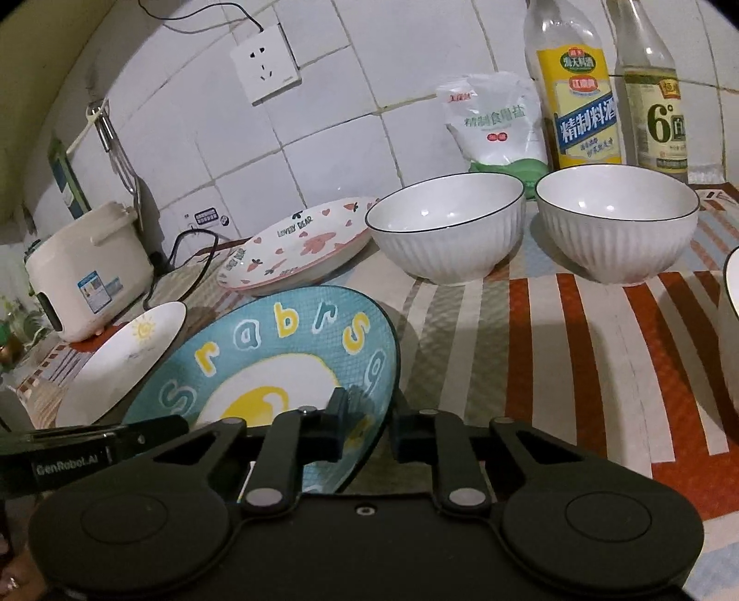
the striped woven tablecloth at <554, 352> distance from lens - 16.3 cm
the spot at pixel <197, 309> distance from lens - 39.7 cm
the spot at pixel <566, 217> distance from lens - 16.2 cm
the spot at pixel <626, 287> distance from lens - 17.8 cm
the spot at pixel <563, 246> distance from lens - 18.8 cm
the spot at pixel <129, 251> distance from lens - 55.0 cm
